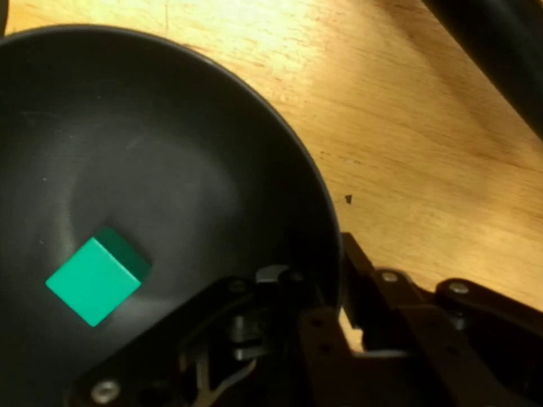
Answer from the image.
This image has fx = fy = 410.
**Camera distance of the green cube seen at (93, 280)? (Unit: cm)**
It's roughly 17.9 centimetres from the lens.

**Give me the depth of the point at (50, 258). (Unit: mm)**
Approximately 186 millimetres.

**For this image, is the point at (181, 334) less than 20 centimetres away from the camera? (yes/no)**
yes

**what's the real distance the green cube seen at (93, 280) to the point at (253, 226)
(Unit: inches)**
Straight line: 3.0 inches.

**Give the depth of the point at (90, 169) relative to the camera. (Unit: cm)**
Somewhere near 18.4 centimetres.

